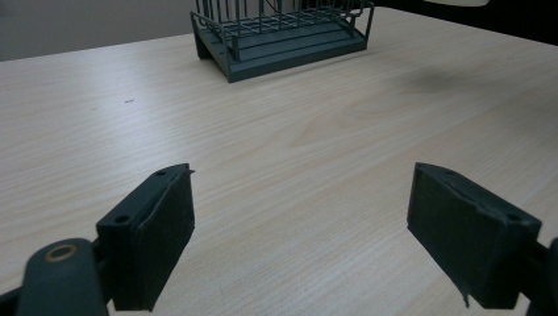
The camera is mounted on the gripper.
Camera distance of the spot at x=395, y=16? I'd estimate 28.7 inches.
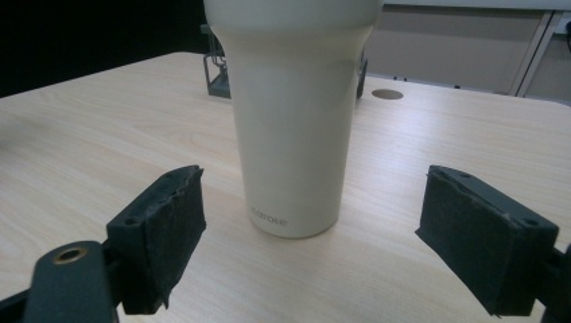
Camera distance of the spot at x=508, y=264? I'd estimate 2.6 inches.
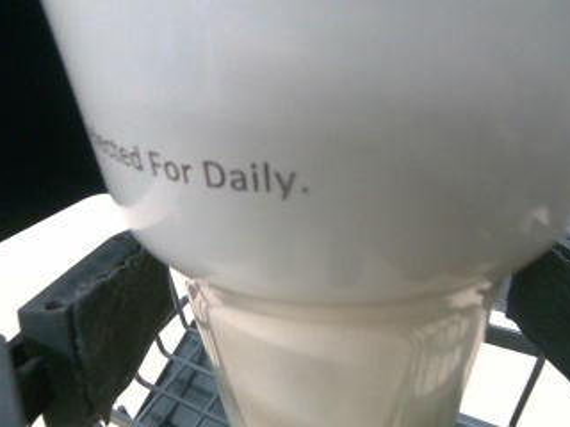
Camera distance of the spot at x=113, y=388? I'd estimate 2.9 inches.
